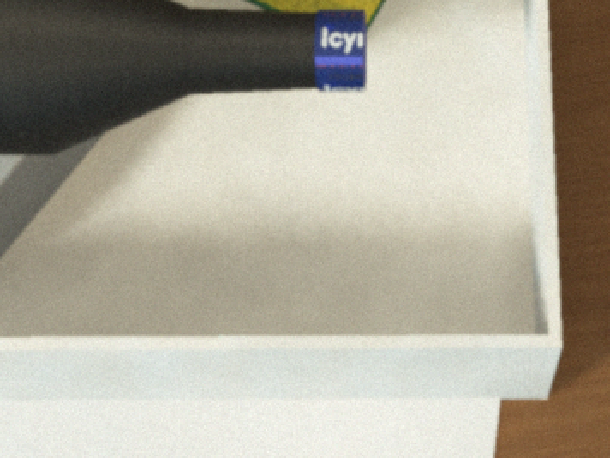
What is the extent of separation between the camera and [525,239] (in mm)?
554

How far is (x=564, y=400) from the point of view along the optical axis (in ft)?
1.748

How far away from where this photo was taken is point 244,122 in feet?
1.914

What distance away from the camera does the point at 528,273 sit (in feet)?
1.800

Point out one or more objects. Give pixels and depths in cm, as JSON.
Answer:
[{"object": "bottle", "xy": [2, 52], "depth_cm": 47.5}]

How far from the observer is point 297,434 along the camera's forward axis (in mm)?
538

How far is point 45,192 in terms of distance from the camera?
572 millimetres

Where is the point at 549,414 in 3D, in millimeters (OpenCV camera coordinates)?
(95, 72, 532)

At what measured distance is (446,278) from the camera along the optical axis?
1.808 feet

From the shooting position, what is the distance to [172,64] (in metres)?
0.491

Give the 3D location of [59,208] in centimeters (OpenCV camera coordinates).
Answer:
(-10.1, -0.9, 57.8)
